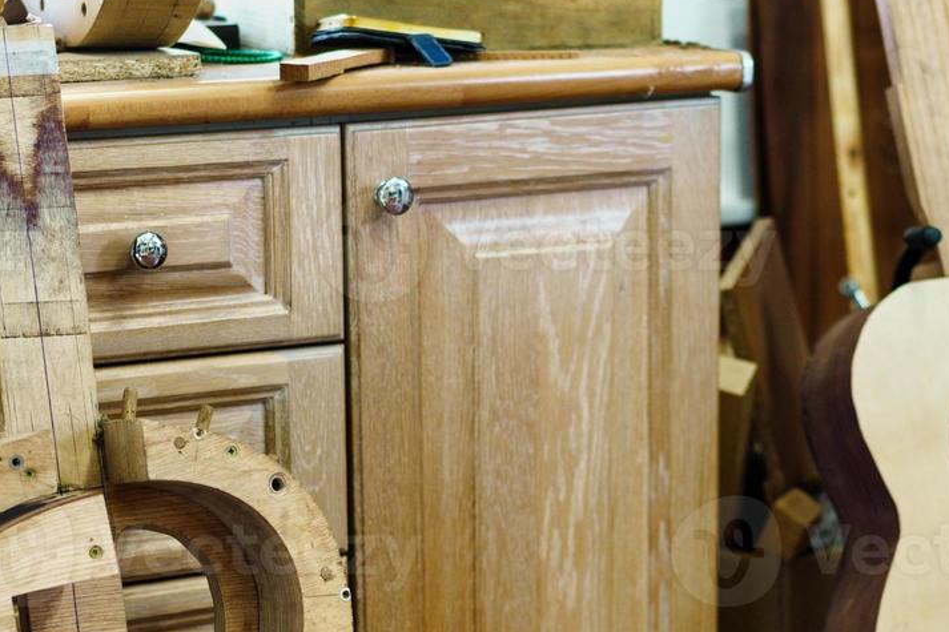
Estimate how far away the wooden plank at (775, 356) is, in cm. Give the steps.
Opposite edges: (741, 237), (812, 491)
Real size ≈ 30.1 cm
Apparent size = √((812 - 741)² + (491 - 237)²) = 264 px
Focal length ≈ 2200 px
Depth = focal length · real size / apparent size = 2200 · 30.1 / 264 = 250.8 cm
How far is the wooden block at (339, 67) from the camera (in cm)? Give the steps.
Opposite edges: (278, 75), (387, 54)
Real size ≈ 9.6 cm
Apparent size = √((387 - 278)² + (75 - 54)²) = 111 px
Depth = focal length · real size / apparent size = 2200 · 9.6 / 111 = 190.3 cm
